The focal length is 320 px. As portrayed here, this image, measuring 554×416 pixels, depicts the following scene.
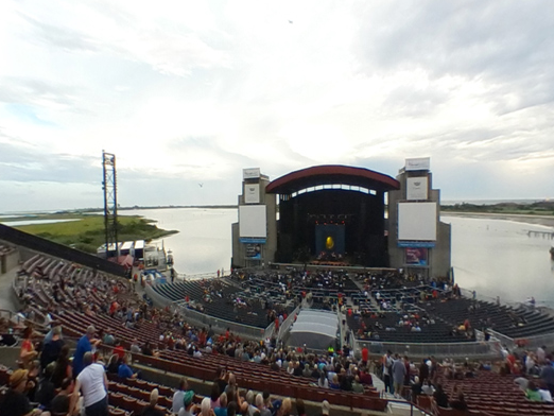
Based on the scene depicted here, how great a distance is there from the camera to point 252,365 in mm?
9355

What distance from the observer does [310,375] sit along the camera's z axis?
8792 millimetres

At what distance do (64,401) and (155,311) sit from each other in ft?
45.3

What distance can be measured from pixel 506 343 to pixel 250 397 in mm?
14345

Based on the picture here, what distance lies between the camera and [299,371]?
9025mm

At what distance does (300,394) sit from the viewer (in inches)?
261

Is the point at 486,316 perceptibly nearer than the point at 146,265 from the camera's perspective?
Yes

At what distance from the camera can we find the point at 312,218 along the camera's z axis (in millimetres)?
38103

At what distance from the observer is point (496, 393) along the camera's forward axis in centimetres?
745

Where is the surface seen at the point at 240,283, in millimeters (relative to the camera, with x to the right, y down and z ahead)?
(-3192, 6686, 27806)

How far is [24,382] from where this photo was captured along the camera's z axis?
3.92 meters

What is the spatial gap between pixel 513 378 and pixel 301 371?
6145 mm

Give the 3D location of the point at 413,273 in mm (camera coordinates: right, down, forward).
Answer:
(13205, 6376, 30811)

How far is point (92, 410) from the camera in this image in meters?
4.26

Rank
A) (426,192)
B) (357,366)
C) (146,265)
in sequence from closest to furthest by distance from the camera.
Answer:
(357,366), (426,192), (146,265)

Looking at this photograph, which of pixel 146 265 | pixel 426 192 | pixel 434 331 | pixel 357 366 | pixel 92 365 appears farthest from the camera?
pixel 146 265

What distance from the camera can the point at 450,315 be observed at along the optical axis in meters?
18.5

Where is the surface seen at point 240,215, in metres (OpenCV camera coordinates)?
(-4.19, 0.99, 36.71)

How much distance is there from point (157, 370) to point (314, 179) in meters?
29.9

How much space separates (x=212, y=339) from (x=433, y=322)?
11874 millimetres

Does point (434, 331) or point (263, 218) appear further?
point (263, 218)

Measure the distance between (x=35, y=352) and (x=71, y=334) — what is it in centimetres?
353

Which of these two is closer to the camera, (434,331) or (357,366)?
(357,366)
